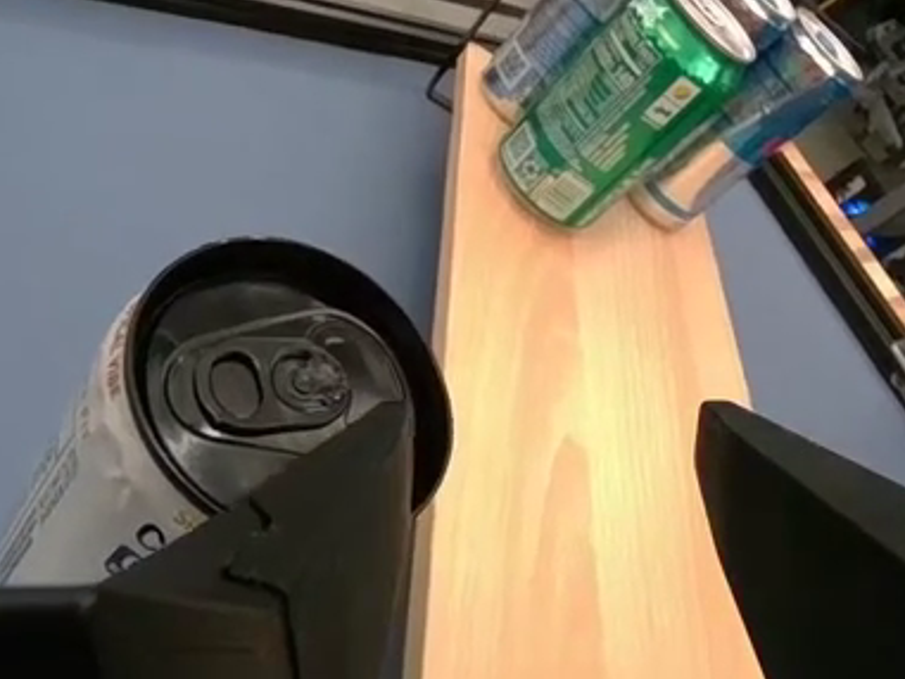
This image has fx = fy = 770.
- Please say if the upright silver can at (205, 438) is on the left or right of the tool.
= left
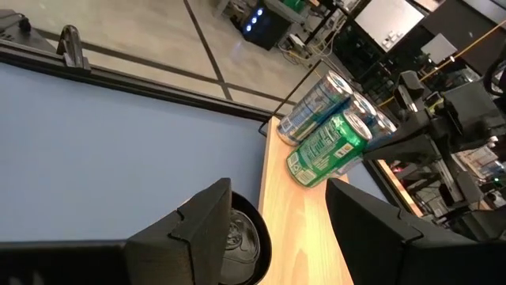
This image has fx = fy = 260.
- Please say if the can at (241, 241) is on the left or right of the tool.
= left
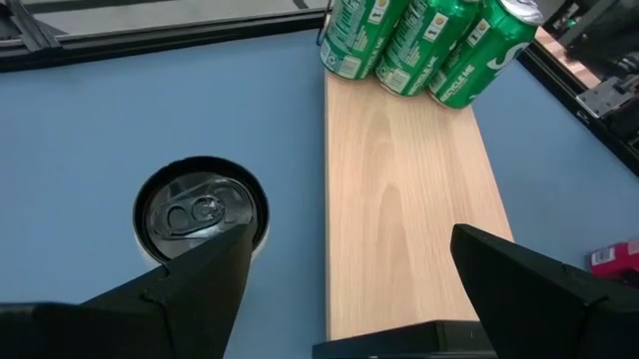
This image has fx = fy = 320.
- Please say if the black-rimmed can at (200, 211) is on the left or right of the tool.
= left
